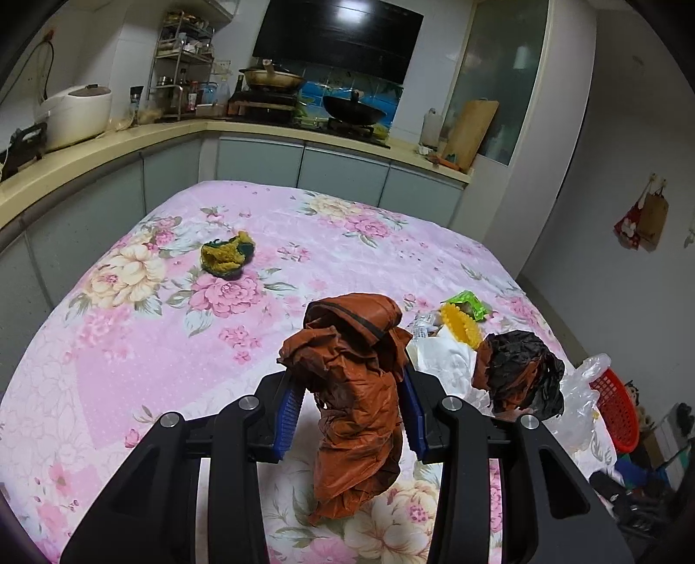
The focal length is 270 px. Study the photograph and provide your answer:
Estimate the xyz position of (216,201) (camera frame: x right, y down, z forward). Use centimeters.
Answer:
(-21.0, -14.0, 37.8)

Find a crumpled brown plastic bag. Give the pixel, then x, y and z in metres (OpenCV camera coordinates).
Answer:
(354, 391), at (0.002, 0.033, 0.082)

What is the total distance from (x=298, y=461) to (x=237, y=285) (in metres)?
0.177

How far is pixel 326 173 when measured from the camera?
1023 mm

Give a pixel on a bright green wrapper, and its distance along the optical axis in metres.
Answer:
(468, 303), 0.284 metres

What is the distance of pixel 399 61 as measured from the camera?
1050mm

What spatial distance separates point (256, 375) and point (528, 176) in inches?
43.88

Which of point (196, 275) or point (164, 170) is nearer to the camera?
point (196, 275)

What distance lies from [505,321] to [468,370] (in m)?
0.198

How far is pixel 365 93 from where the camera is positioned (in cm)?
125.1

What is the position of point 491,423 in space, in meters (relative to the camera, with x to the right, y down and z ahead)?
(0.044, 0.041, 0.066)

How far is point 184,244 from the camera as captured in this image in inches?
10.95

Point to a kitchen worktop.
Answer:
[109, 139]

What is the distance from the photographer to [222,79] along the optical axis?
104.7cm

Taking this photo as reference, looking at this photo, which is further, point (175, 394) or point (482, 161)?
point (482, 161)

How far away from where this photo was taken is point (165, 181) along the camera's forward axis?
0.671m

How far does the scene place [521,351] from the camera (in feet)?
0.510

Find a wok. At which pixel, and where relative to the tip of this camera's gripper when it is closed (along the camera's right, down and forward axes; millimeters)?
[354,114], offset (35, -831, 909)

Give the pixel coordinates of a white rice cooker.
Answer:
[74,114]

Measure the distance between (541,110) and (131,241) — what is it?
123.3cm

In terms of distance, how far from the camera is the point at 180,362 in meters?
0.169

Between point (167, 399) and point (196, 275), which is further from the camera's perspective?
point (196, 275)
